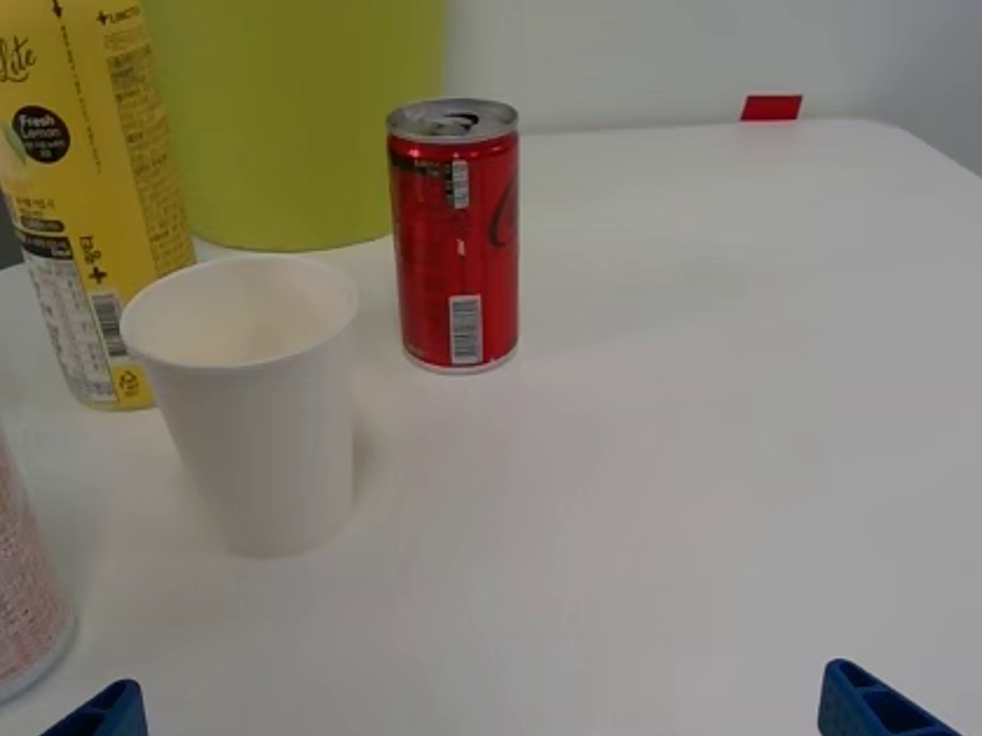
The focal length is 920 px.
Q: Is the paper cup @ (251, 394) more than 4 centimeters wide, edge to edge? Format: JSON
A: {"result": true}
Q: depth check: the paper cup @ (251, 394) vs the yellow bottle @ (55, 123), which is farther
Format: JSON
A: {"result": "yellow bottle"}
Q: How long is the paper cup @ (251, 394), measured along its longest visible side? Answer in centimeters. Format: JSON
A: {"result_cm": 9.9}
Q: 9 centimeters: is the red can @ (455, 233) wider than that? Format: JSON
A: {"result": false}
